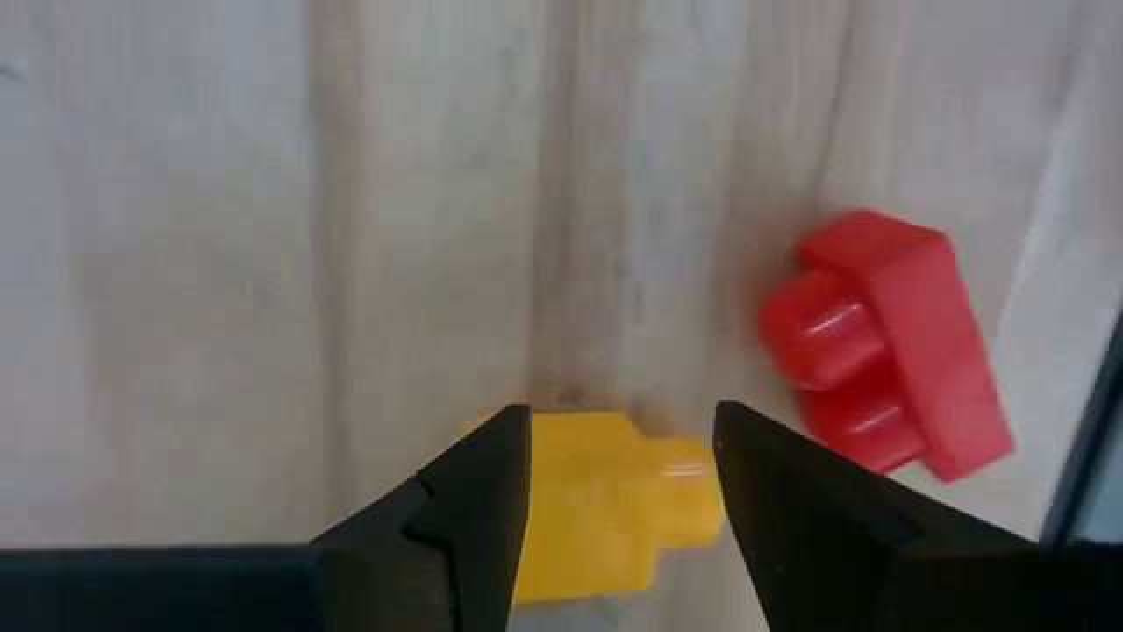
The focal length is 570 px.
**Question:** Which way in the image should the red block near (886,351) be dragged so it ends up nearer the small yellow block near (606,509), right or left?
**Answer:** left

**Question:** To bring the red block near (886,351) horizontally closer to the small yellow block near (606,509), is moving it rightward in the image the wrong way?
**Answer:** yes

